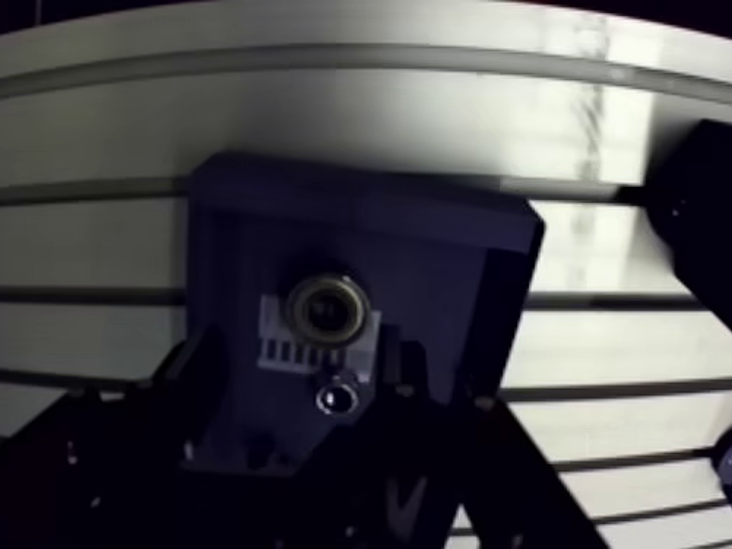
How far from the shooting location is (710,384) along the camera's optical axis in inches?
10.17

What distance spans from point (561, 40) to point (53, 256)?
0.236 meters

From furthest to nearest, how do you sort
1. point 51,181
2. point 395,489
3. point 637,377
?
1. point 637,377
2. point 51,181
3. point 395,489

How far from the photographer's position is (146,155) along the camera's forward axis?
21.2cm

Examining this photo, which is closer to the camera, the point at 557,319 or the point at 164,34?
the point at 164,34

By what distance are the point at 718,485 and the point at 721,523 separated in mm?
48

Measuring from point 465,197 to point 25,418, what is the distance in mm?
268

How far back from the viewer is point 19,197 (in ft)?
0.741

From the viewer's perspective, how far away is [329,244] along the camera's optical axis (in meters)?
0.220

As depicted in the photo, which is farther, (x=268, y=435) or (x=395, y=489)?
(x=268, y=435)

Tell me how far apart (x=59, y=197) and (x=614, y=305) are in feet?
0.852

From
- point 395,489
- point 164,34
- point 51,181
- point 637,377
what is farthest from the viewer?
point 637,377

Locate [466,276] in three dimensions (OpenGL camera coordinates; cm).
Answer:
(4.1, -0.1, -22.4)

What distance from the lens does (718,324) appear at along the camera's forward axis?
23.8cm

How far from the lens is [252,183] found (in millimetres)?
187

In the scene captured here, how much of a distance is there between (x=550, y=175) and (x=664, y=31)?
7.9cm

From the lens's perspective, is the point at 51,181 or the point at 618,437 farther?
the point at 618,437

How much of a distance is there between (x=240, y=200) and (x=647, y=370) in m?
0.205

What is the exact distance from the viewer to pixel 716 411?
0.853 feet

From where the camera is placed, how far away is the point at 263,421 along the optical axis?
0.840 feet

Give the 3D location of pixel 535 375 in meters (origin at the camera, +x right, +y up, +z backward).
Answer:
(0.079, -0.047, -0.250)

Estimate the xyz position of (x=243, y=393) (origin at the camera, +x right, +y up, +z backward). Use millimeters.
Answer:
(-57, -54, -250)

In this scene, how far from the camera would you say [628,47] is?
0.190 m
